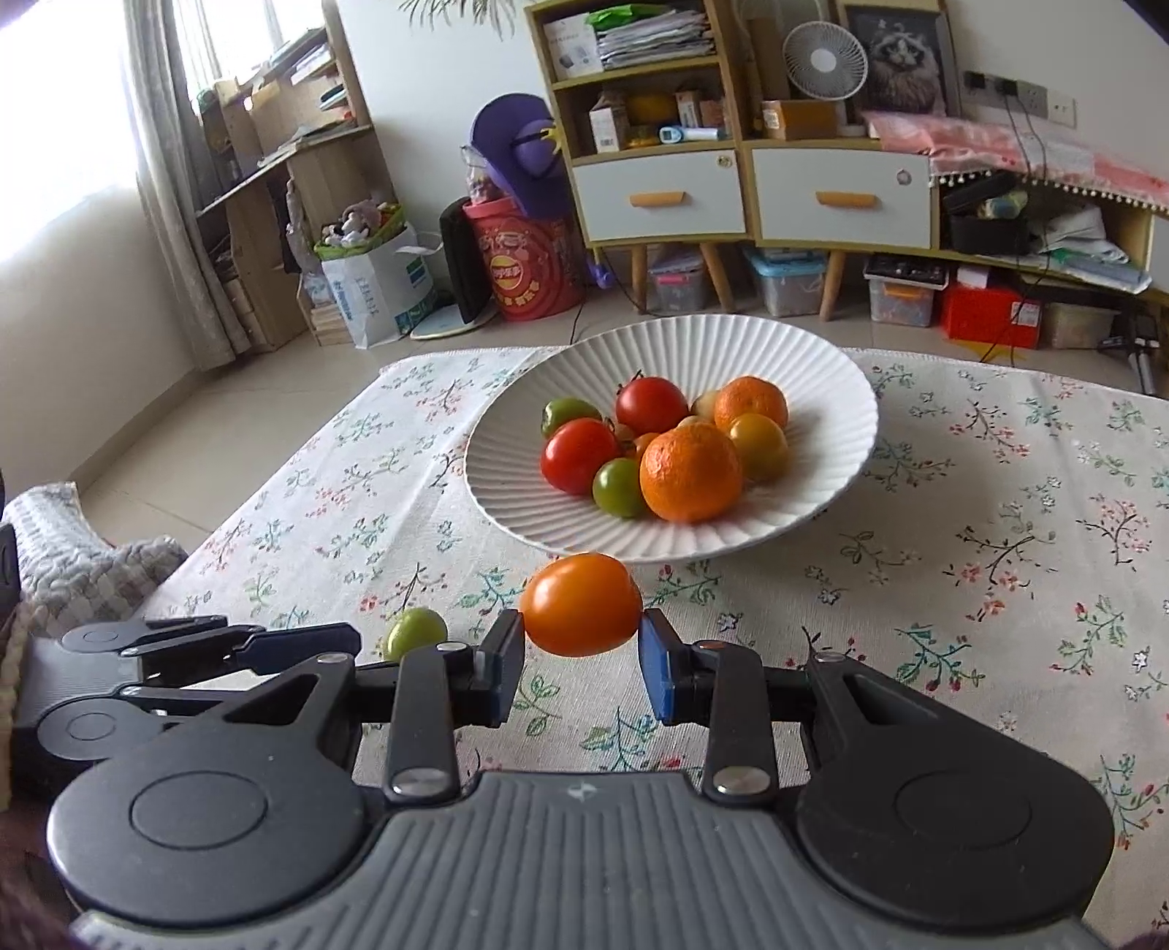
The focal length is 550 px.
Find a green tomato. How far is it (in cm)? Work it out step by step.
Pixel: (614, 486)
Opposite edges: (611, 461), (622, 517)
Size in pixels = sqrt((622 - 611)^2 + (517 - 461)^2) = 57 px
True size: about 2.5 cm
Depth = focal length * true size / size in pixels = 550 * 2.5 / 57 = 24.1 cm
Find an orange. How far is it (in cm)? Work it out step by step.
Pixel: (692, 470)
Opposite edges: (641, 488), (738, 460)
Size in pixels = sqrt((738 - 641)^2 + (488 - 460)^2) = 101 px
True size: about 4.1 cm
Depth = focal length * true size / size in pixels = 550 * 4.1 / 101 = 22.3 cm
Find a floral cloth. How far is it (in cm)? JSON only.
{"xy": [992, 559], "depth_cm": 19.8}
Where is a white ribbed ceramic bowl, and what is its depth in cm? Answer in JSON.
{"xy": [700, 351], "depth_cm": 32.9}
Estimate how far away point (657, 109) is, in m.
1.00
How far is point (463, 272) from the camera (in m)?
1.33
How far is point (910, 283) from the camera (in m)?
0.90
